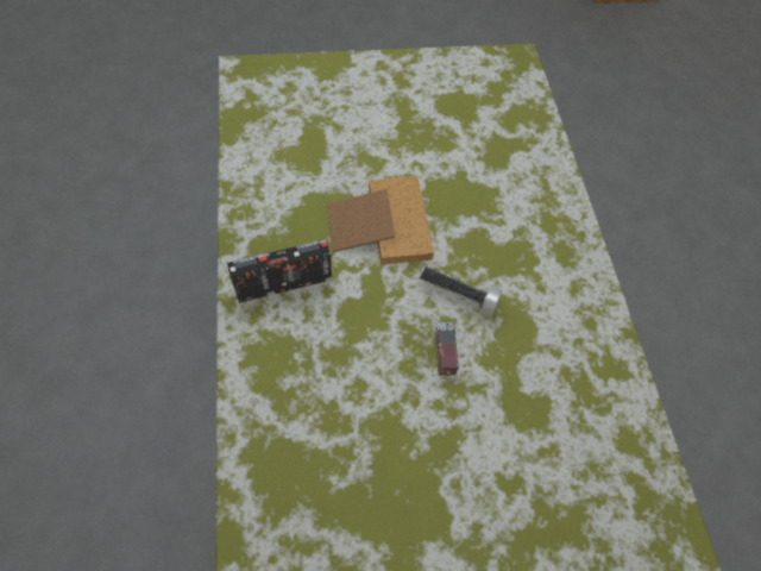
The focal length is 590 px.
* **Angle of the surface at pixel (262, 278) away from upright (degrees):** 0
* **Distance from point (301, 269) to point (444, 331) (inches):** 7.1
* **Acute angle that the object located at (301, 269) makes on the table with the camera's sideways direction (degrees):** 18
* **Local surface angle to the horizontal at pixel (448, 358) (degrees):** 0
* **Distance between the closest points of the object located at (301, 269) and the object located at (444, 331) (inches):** 5.6
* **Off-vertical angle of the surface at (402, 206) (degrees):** 90
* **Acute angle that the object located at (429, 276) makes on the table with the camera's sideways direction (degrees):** 25
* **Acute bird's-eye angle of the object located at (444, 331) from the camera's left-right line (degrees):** 88
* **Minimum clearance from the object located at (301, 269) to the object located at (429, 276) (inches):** 4.2
